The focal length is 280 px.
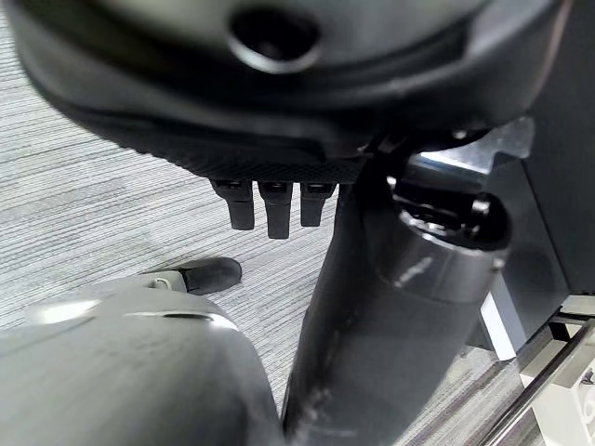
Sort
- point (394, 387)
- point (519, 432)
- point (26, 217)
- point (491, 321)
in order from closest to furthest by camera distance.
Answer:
point (394, 387)
point (26, 217)
point (491, 321)
point (519, 432)

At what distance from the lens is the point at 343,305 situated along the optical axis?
0.080m

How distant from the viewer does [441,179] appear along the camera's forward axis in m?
0.067

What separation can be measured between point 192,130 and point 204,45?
0.73 inches

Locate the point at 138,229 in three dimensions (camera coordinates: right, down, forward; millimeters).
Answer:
(-349, -9, 571)

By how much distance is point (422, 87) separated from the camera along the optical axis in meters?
0.055

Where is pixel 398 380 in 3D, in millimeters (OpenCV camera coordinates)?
(25, 42, 80)

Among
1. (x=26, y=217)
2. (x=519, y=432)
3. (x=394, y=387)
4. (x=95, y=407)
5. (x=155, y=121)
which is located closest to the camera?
(x=155, y=121)

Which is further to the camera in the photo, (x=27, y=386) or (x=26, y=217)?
(x=26, y=217)

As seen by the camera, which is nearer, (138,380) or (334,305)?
(334,305)

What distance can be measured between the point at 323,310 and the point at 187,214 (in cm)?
58.6

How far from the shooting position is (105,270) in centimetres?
54.6

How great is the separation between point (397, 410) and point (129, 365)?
0.131 m

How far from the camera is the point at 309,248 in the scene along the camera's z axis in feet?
2.284

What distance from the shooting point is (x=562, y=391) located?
0.830 m

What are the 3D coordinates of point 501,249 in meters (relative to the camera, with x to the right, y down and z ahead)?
(0.042, 0.004, 0.062)

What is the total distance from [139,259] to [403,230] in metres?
0.624

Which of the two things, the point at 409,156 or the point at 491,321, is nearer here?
the point at 409,156

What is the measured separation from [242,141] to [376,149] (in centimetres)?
3.2

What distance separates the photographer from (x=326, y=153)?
71 mm

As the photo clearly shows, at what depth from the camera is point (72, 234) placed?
53.2cm

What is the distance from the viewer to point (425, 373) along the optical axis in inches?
3.06

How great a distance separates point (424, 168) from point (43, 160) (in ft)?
2.327
